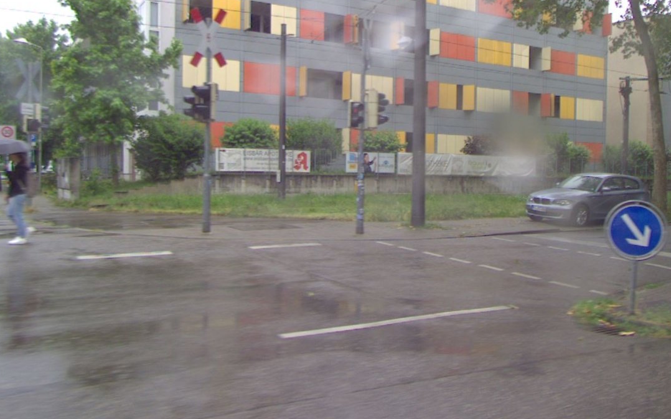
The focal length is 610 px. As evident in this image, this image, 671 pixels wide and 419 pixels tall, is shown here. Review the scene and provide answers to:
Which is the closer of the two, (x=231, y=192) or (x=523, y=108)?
(x=231, y=192)

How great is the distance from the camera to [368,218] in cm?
1631

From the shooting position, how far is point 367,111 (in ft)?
44.4

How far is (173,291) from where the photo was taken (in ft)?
89.8

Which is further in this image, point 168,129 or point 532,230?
point 168,129

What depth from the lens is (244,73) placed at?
2834 centimetres

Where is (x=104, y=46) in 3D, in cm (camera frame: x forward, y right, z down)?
(2263, -860, -584)

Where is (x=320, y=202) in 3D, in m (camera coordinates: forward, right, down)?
(21.65, -0.54, -0.23)

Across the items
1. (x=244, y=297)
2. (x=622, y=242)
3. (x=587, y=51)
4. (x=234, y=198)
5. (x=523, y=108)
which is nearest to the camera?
(x=622, y=242)

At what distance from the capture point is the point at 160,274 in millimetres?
23145

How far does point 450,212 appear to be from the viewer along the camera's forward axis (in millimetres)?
18226

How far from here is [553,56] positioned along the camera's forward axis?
38.6 m

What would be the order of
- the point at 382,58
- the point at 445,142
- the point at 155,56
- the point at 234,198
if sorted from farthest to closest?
the point at 445,142, the point at 382,58, the point at 155,56, the point at 234,198

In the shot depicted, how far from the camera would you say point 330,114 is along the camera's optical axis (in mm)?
30816

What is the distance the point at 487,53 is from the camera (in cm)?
3586

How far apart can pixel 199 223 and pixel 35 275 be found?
3.54m

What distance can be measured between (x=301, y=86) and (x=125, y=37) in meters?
9.62

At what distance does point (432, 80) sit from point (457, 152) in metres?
6.19

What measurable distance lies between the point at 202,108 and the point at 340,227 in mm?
4038

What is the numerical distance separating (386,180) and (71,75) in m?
13.3

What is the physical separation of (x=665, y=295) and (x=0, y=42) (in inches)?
1617

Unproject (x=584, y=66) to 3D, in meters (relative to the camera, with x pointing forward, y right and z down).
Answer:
(40.04, 16.44, -9.08)
